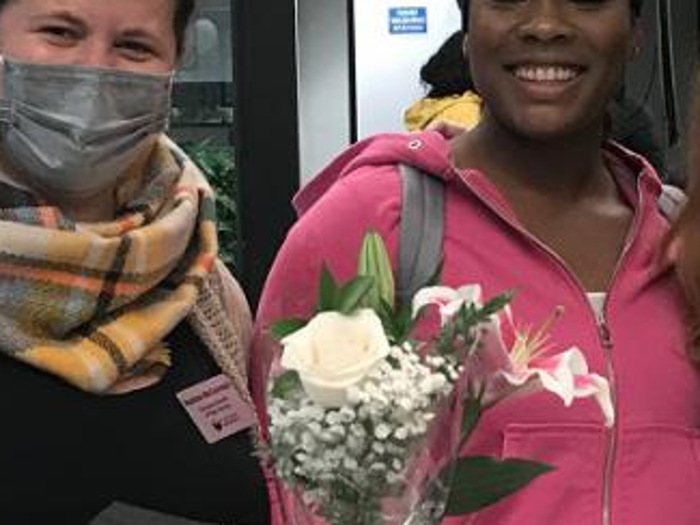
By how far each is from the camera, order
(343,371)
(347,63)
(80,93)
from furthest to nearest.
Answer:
1. (347,63)
2. (80,93)
3. (343,371)

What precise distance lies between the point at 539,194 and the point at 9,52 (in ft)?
2.14

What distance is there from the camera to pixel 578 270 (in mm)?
2067

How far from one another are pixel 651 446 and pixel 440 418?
48 cm

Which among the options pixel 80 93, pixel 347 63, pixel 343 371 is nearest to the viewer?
pixel 343 371

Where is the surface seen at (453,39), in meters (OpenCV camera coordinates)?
(0.30, -0.65, 5.24)

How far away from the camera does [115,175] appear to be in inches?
74.1

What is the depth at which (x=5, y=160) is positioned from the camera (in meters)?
1.86

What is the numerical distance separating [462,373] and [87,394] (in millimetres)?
397

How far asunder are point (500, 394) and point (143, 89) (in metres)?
0.50

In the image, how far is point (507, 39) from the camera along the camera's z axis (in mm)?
2076

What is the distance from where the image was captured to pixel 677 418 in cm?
199

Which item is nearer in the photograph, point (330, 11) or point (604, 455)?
point (604, 455)

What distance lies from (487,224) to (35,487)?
0.63 m

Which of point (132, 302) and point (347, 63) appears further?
point (347, 63)

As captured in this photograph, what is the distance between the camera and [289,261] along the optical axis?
6.69 feet

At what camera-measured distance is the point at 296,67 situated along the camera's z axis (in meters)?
7.07

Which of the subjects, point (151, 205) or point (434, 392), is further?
point (151, 205)

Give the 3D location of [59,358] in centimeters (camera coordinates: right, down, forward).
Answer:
(-28, 9, 173)

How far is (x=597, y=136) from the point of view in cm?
218

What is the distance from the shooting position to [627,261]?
2068 millimetres

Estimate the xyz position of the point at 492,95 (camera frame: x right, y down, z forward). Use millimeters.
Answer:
(168, -197, 2106)

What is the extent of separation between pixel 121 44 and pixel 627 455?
2.30ft
